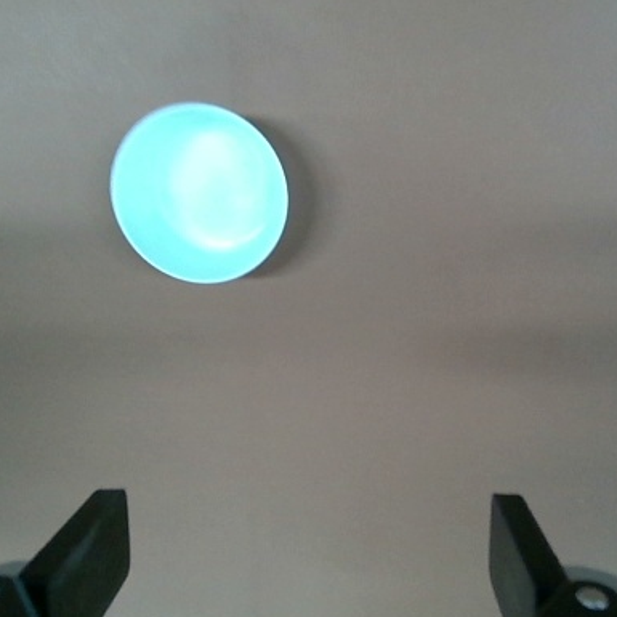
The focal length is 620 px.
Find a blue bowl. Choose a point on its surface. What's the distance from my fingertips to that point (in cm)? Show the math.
Where the fingertips would meet: pixel (315, 507), depth ≈ 16.4 cm
Blue bowl: pixel (197, 194), depth ≈ 44.6 cm
Ahead = object depth − fingertip depth = 44.6 − 16.4 = 28.2 cm
Right of the fingertips ≈ -10.3 cm
Down from the fingertips ≈ -12.2 cm
Total distance = √(ahead² + right² + down²) = √(28.2² + (-10.3)² + (-12.2)²) = 32.4 cm
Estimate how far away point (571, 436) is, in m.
0.490
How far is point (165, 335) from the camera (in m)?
0.486
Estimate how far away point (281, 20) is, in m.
0.421
